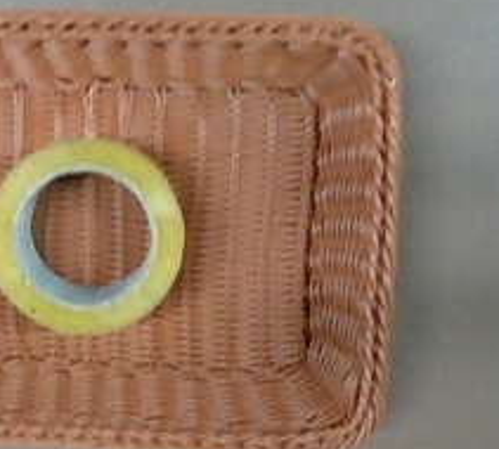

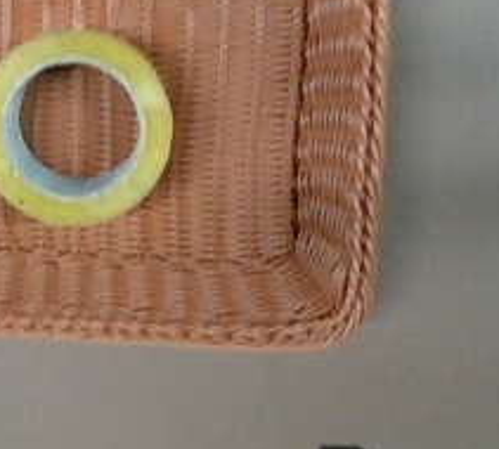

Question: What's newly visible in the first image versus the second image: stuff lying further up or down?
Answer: Up

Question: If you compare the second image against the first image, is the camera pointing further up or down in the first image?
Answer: Up

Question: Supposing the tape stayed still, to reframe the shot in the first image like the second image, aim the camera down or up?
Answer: Down

